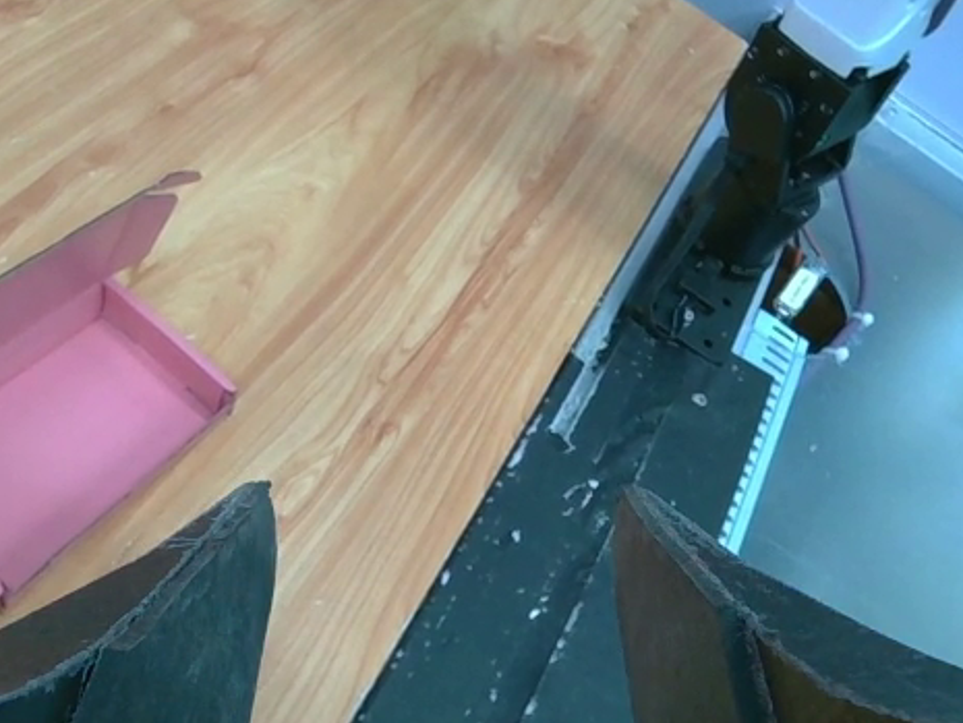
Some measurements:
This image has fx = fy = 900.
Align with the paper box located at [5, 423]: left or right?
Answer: left
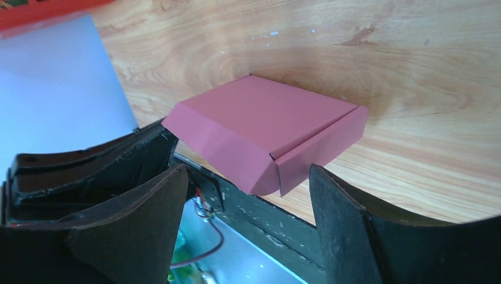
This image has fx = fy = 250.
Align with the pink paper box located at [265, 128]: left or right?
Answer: right
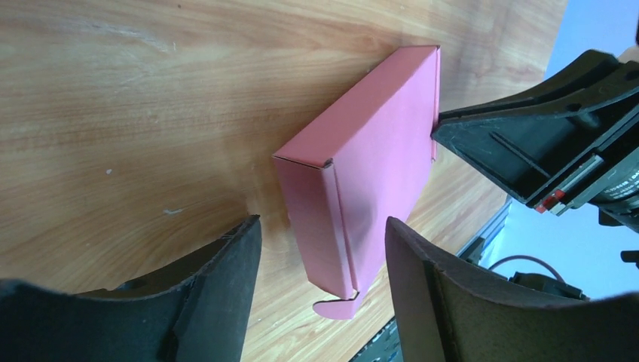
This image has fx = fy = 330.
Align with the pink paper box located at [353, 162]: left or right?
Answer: right
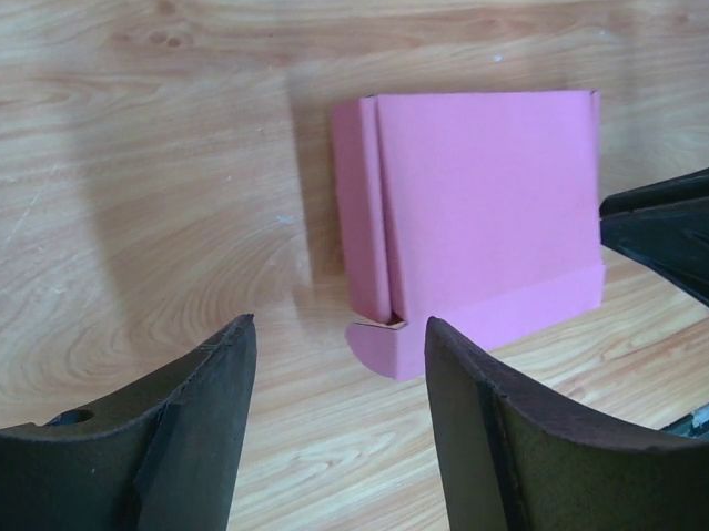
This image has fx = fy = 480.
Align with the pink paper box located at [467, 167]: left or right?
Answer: right
